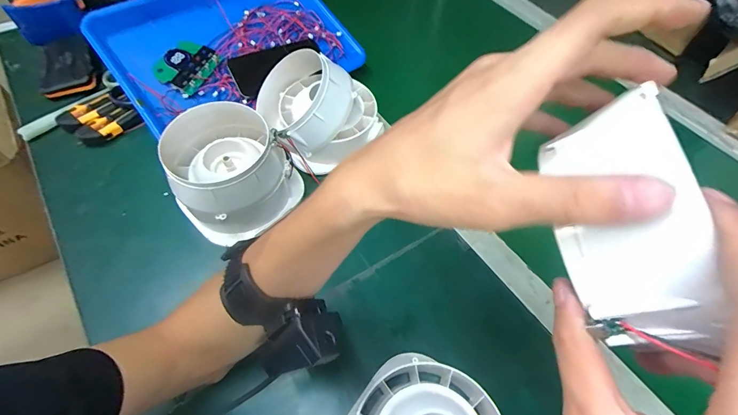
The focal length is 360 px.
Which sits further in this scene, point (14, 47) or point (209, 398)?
point (14, 47)

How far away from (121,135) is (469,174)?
51.6 centimetres

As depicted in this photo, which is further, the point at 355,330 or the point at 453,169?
the point at 355,330

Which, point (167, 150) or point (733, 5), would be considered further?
point (733, 5)

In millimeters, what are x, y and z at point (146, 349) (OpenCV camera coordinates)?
(-161, 103, 264)

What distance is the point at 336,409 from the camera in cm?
34.3

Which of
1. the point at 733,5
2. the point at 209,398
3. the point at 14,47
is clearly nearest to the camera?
the point at 209,398

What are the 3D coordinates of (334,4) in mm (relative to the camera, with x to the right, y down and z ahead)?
(-74, -438, 783)

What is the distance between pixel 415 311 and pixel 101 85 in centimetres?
53.6

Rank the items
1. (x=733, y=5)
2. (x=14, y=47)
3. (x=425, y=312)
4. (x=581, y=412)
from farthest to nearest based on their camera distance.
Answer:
(x=14, y=47)
(x=733, y=5)
(x=425, y=312)
(x=581, y=412)

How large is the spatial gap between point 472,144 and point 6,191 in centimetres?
116.4

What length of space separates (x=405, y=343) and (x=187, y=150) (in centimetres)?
33.0

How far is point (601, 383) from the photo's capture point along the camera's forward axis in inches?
5.66

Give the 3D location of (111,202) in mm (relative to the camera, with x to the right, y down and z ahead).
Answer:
(-317, -6, 448)

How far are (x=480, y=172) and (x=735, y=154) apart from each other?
621 mm

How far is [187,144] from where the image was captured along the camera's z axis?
1.386 ft

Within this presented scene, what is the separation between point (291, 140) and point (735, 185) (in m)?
0.72

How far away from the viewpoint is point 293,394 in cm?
34.5

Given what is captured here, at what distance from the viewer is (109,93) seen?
1.672ft

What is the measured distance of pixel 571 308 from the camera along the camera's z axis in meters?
0.16

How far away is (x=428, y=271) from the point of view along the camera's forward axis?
41.5 centimetres

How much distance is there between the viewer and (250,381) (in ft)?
1.13

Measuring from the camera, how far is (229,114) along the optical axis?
41.9cm
